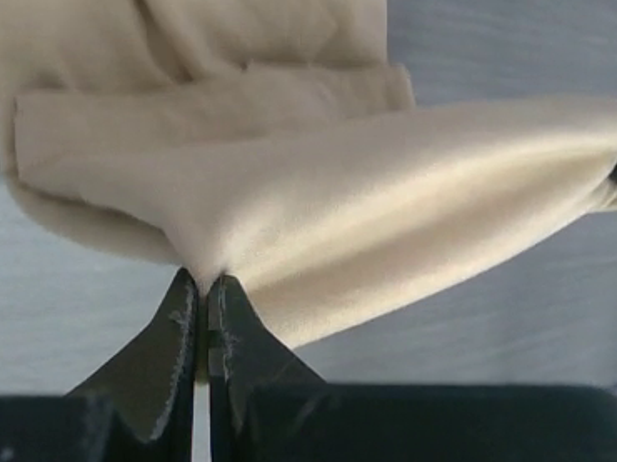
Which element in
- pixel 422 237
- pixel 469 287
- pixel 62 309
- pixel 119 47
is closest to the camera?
pixel 422 237

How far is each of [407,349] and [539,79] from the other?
0.715 ft

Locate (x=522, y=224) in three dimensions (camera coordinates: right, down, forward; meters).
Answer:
(0.069, -0.003, 0.225)

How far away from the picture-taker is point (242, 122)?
0.987 feet

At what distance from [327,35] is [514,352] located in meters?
0.37

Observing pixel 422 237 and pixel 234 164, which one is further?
pixel 422 237

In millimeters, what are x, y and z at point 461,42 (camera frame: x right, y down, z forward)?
(96, -121, 428)

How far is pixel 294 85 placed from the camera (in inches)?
12.57

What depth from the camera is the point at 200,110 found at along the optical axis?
29.3 centimetres

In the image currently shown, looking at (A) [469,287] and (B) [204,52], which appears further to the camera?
(A) [469,287]

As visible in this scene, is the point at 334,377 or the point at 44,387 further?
the point at 334,377

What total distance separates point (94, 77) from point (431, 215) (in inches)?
6.26

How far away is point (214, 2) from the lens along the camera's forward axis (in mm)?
290

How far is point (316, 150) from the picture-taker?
188mm

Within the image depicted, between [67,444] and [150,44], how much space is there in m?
0.28

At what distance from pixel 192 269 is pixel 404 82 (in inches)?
10.29

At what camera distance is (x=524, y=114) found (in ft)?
0.77

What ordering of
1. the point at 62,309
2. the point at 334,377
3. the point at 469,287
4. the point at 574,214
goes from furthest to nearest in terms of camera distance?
the point at 469,287 > the point at 334,377 > the point at 62,309 > the point at 574,214

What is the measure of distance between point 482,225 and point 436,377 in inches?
13.35

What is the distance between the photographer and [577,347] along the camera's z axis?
0.68 m

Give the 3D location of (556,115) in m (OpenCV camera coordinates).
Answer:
(0.085, -0.040, 0.237)

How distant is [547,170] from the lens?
9.21 inches

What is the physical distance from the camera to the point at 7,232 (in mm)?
272
